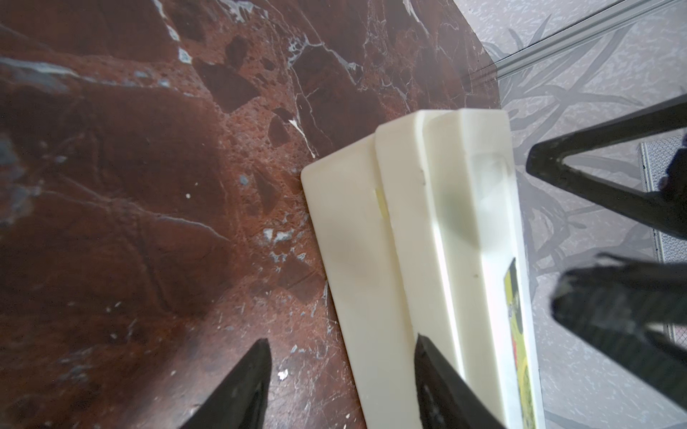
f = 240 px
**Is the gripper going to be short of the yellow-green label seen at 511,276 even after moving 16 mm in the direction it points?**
Yes

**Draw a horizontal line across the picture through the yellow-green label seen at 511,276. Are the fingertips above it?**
No

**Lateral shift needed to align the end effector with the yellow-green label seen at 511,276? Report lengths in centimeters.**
Right: 8.2 cm

